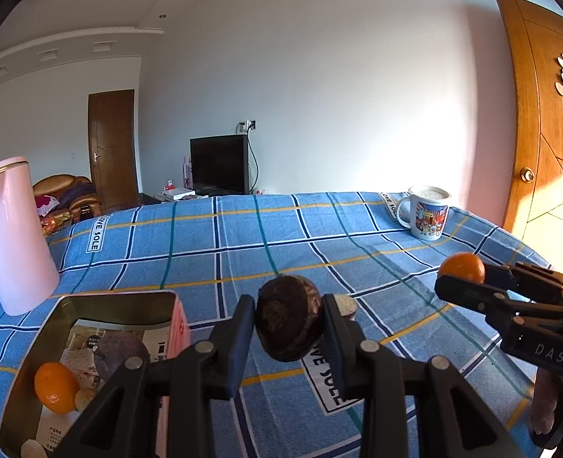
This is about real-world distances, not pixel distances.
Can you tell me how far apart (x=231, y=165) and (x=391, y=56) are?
129.0 centimetres

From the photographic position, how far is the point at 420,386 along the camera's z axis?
0.06 m

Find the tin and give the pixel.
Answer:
(31,368)

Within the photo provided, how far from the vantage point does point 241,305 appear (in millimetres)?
105

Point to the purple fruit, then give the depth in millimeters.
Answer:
(117,355), 126 millimeters

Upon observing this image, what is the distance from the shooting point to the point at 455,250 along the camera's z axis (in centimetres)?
38.3

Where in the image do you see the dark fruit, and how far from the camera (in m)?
(290, 318), 0.105 m

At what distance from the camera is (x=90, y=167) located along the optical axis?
2.96 m

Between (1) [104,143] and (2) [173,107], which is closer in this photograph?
(2) [173,107]

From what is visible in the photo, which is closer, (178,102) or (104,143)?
(178,102)

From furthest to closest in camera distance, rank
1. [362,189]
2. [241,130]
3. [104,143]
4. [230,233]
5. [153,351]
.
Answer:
[104,143] → [241,130] → [362,189] → [230,233] → [153,351]

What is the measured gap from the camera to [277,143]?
1.58 m

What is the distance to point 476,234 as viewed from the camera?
37.3 cm

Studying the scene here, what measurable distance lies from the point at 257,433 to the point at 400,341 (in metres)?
0.16

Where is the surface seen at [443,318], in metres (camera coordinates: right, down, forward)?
(0.185, 0.100, 0.214)

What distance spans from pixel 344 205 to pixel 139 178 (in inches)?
172.19

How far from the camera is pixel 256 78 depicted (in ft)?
5.02

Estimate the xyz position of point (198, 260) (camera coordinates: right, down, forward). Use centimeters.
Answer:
(-12.6, 4.6, 34.6)

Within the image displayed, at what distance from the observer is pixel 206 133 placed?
2.09 meters

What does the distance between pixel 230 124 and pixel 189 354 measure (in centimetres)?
202.9
